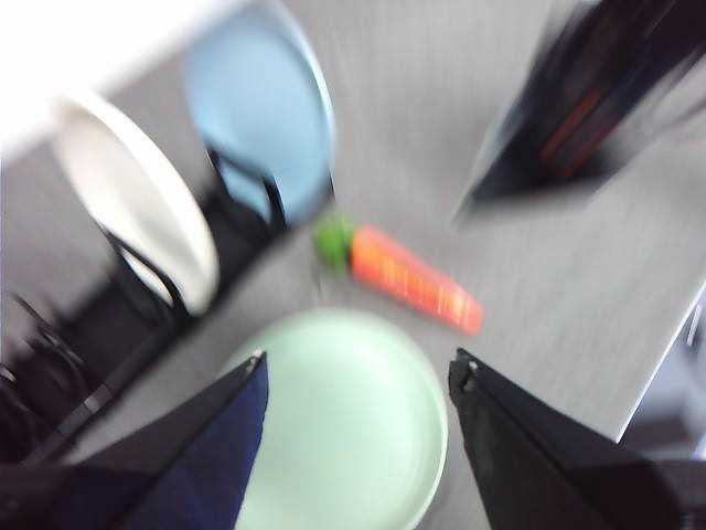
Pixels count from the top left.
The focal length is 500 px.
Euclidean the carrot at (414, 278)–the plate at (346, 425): 150 mm
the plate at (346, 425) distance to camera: 432 mm
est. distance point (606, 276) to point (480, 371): 434 mm
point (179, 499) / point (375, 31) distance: 796 mm
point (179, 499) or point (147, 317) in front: point (179, 499)
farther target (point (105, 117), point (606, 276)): point (606, 276)
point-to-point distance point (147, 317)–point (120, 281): 55 mm
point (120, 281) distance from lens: 529 mm
